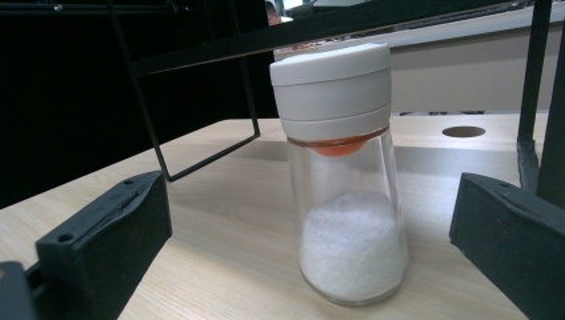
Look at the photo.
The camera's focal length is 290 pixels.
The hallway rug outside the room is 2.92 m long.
Distance of point column 268, row 166 from the lens? Answer in a sentence.
The range from the camera to point column 268, row 166 is 15.3 inches.

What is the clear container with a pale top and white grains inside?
A salt shaker

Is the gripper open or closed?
Open

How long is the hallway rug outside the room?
2.92 m

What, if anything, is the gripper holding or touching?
The gripper isn't holding or touching anything.

How much distance separates the camera from the table located at column 220, row 220? Answer in a sentence.
The distance between the camera and the table located at column 220, row 220 comes out to 10.9 inches.

